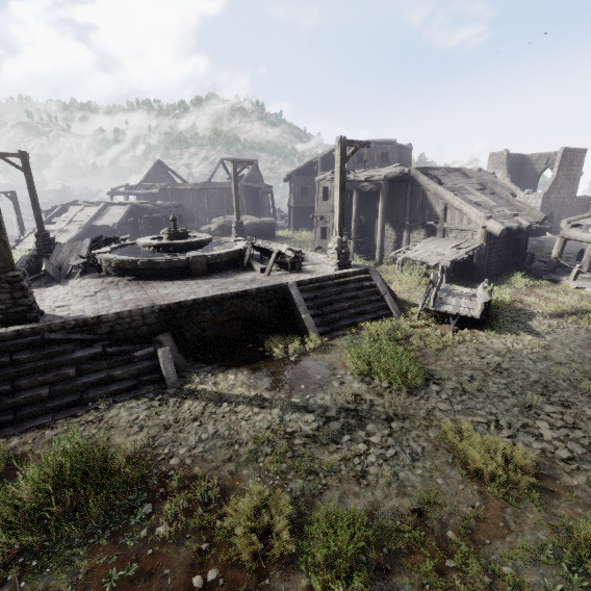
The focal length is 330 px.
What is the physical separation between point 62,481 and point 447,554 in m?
5.72

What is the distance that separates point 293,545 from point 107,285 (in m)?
10.1

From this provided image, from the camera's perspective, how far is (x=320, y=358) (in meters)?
9.35

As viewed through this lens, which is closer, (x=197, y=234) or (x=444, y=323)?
(x=444, y=323)

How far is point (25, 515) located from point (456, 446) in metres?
6.92

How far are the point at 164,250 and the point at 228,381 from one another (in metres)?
7.45

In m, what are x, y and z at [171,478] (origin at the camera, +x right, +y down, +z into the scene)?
(-2.05, 3.01, 5.52)

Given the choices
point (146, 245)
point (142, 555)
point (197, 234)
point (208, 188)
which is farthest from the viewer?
point (208, 188)

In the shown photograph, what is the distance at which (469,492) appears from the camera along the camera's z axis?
516 centimetres

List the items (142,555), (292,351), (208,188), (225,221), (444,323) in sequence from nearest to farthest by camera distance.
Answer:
(142,555), (292,351), (444,323), (225,221), (208,188)

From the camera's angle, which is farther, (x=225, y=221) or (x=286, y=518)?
(x=225, y=221)

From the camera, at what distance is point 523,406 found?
7.18 metres

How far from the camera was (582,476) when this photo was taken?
17.8 feet

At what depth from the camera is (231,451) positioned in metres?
6.07

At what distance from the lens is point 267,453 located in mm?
6010

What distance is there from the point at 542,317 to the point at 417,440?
8936 millimetres

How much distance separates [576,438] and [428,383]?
2.82m

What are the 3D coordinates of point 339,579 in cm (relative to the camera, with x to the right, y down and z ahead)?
(55, 350, 412)

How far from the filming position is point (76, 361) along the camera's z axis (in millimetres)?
7707

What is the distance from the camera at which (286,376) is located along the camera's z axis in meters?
8.49

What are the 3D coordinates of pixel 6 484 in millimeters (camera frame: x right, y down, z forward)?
(-4287, 2801, 4984)

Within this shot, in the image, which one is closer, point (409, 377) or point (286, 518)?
point (286, 518)

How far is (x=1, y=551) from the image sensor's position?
13.7 ft
